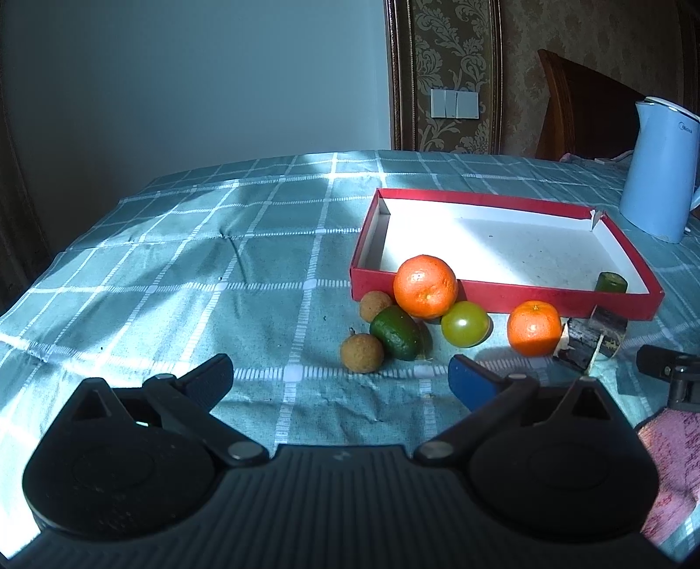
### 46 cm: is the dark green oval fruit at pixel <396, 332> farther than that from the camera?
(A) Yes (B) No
B

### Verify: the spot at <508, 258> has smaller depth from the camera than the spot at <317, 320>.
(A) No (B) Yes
A

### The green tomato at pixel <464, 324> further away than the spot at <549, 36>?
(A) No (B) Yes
A

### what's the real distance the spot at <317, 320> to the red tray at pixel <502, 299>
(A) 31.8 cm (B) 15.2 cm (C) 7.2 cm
B

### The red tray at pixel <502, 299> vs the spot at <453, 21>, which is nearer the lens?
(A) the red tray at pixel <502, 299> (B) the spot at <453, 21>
A

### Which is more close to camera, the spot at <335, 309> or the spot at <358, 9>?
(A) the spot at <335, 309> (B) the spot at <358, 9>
A

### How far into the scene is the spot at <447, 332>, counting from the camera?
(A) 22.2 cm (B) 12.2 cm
A

